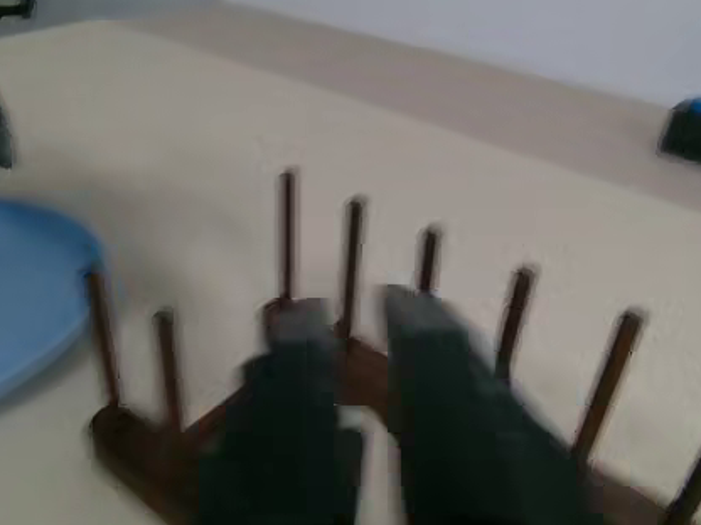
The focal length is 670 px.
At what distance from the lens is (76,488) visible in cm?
25.8

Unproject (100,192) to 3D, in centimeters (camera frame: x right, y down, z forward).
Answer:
(-17.9, -5.0, 46.5)

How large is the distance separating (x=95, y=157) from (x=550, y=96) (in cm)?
44.9

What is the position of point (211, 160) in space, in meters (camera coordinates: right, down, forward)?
(-0.110, -0.080, 0.520)

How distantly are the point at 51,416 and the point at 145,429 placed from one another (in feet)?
0.215

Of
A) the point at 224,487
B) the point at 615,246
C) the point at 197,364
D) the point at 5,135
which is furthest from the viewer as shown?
the point at 615,246

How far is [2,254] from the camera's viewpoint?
0.366 metres

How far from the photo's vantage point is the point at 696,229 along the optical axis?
0.470 metres

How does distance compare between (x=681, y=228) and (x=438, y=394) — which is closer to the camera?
(x=438, y=394)

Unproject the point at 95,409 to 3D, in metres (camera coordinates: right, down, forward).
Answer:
(-0.115, 0.067, 0.291)

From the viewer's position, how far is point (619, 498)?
0.808 feet

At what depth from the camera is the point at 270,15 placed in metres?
0.890

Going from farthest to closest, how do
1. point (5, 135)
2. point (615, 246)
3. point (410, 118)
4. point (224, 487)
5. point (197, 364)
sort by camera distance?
point (410, 118)
point (615, 246)
point (197, 364)
point (5, 135)
point (224, 487)

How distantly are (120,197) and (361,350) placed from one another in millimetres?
241

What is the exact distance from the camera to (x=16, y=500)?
0.825 feet

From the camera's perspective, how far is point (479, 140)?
22.91 inches

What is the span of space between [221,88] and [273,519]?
25.41 inches

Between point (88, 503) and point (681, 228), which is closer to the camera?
point (88, 503)

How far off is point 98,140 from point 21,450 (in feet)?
1.096

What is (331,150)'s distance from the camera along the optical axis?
0.545 metres

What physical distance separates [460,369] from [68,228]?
1.096 feet

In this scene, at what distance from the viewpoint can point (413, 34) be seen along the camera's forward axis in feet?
2.617
